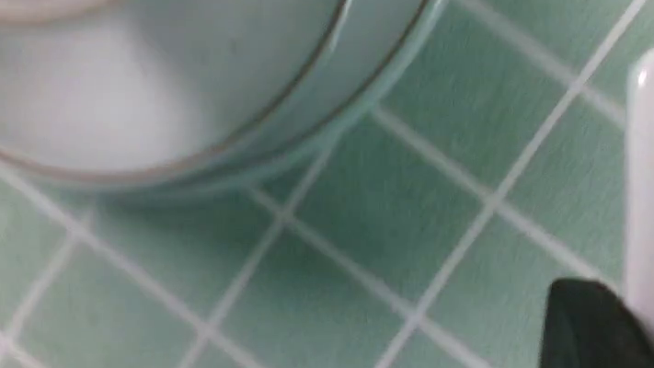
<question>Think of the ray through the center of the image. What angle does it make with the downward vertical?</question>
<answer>10°</answer>
